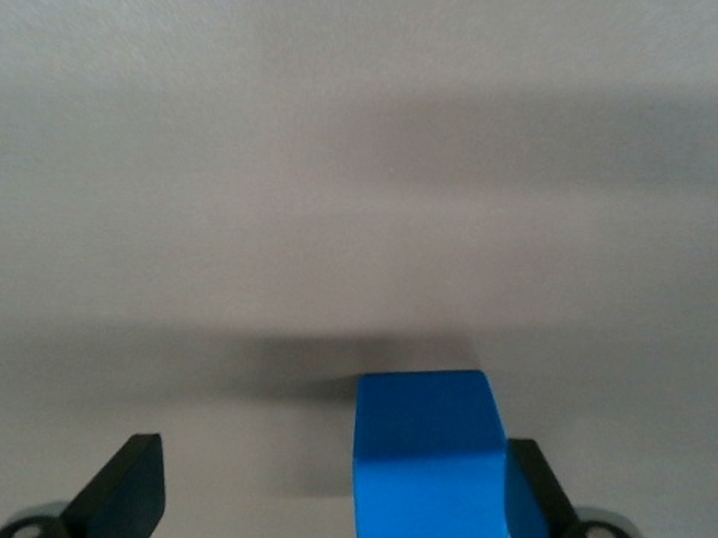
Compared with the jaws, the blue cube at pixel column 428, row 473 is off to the right.
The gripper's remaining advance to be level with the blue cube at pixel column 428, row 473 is 0.4 in.
